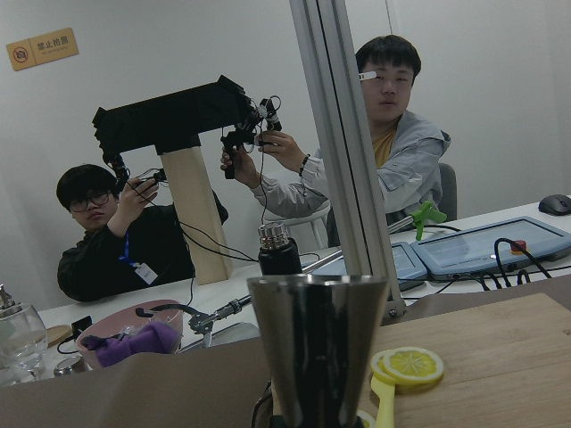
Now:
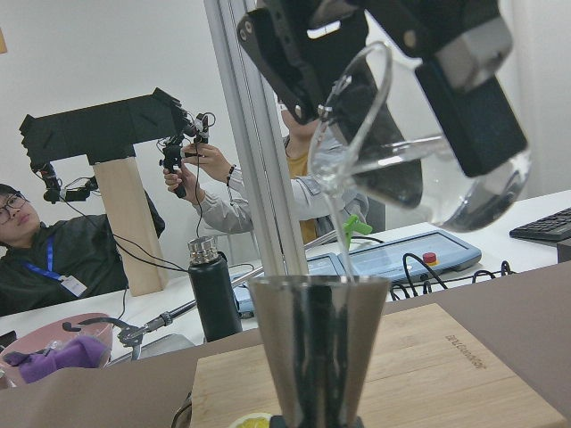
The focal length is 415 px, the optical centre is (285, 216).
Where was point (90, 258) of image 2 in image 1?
[161, 246]
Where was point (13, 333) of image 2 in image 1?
[89, 318]
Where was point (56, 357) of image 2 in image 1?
[130, 342]
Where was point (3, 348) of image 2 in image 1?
[80, 331]
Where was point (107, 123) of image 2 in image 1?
[173, 112]
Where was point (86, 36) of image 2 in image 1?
[150, 33]
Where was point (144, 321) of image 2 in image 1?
[214, 308]
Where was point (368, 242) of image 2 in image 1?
[442, 231]
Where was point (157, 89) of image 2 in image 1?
[222, 76]
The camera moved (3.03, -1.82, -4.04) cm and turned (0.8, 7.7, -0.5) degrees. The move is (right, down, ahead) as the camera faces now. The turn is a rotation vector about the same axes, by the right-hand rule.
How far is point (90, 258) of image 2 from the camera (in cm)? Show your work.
Match in image 1: (161, 246)
Lens distortion: small
Corrected for the turn = (161, 246) rotated by (-0.8, -7.7, 0.5) degrees = (97, 252)
Parallax in x = 97 − 90 = 7 px, too small to triangulate
Depth ≈ 143.5 cm
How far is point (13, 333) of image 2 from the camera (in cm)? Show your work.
Match in image 1: (89, 318)
Lens distortion: small
Corrected for the turn = (89, 318) rotated by (-0.8, -7.7, 0.5) degrees = (14, 330)
Parallax in y = 330 − 333 = -3 px, too small to triangulate
Depth ≈ 96.3 cm
